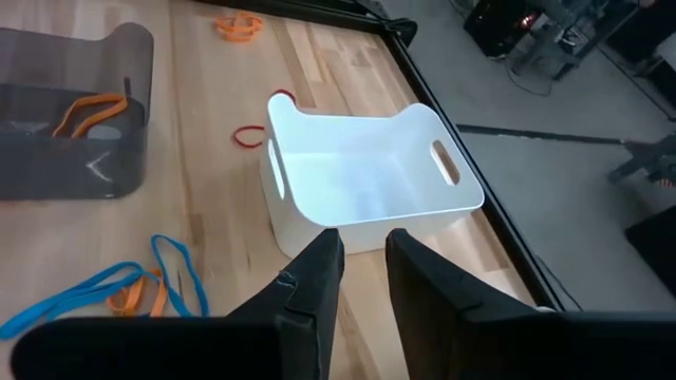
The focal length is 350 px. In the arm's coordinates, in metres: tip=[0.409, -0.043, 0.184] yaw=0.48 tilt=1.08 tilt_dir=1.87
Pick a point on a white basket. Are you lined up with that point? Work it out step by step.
White basket: at (363, 181)
Where the gripper would land, going straight down: (265, 372)
Error right in the picture ≈ 0.083 m
Error up in the picture ≈ 0.201 m
Picture right, in the arm's axes = (cos(yaw), sin(yaw)) = (cos(0.48), sin(0.48)) = (0.887, 0.462)
Picture up, in the arm's axes = (-sin(yaw), cos(yaw)) = (-0.462, 0.887)
Move = error right * picture right + error up * picture up = 0.083 * (0.887, 0.462) + 0.201 * (-0.462, 0.887) = (-0.019, 0.217) m
New position = tip + move = (0.409, -0.043) + (-0.019, 0.217) = (0.390, 0.174) m
Distance to move = sqrt((-0.019)^2 + 0.217^2) = 0.218 m
Lined up (within 0.02 m)? 0.218 >= 0.02, so no
